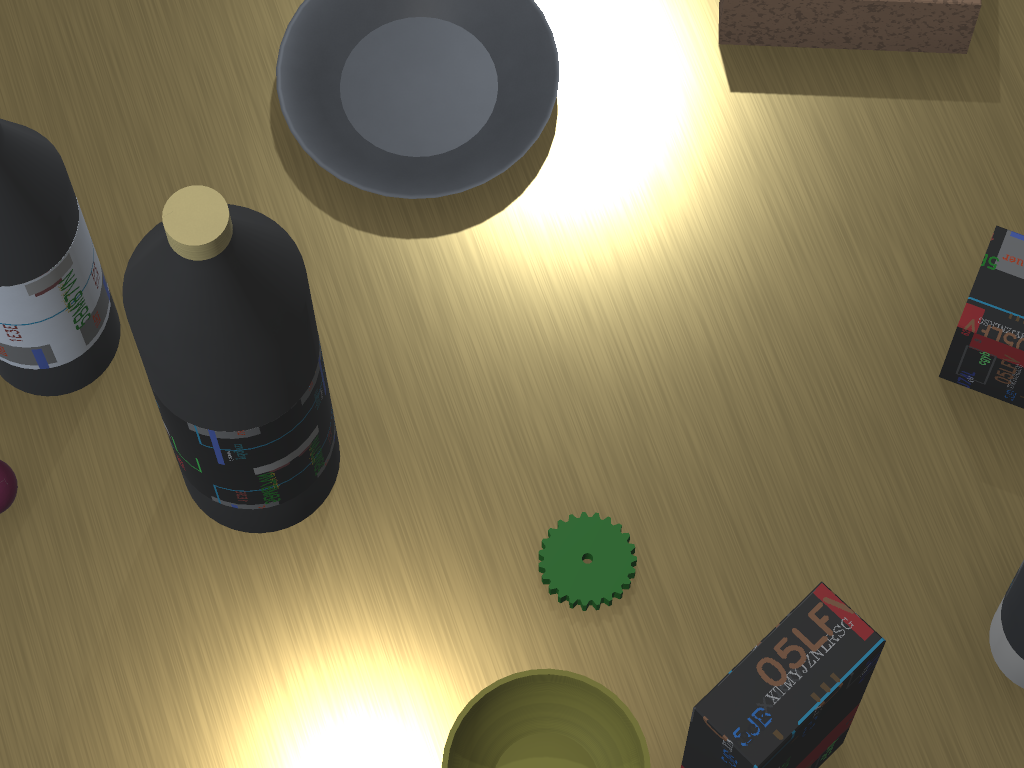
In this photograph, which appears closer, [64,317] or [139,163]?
[64,317]

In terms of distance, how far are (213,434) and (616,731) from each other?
26.7 centimetres

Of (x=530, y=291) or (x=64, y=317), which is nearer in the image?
(x=64, y=317)

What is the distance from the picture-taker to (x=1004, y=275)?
1.451 metres

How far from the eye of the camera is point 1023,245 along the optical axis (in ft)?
4.782

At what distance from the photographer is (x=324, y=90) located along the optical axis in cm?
157.0

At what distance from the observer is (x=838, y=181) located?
1.555 meters

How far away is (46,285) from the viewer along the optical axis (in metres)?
1.383

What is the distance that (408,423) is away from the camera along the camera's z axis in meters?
1.500

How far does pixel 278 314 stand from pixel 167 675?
0.277 meters

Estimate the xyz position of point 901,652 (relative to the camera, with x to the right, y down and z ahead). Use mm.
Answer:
(210, 145, 1448)

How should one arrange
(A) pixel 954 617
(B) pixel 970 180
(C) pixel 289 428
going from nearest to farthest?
(C) pixel 289 428
(A) pixel 954 617
(B) pixel 970 180

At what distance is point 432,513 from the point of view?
1.480 meters

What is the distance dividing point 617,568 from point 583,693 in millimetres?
79

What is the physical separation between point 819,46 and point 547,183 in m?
0.183

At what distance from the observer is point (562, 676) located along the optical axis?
140.7 centimetres

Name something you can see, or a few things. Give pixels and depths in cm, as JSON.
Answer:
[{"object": "plate", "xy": [417, 90], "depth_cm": 157.4}]

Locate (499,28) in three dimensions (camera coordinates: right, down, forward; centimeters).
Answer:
(-0.7, -20.9, 158.3)
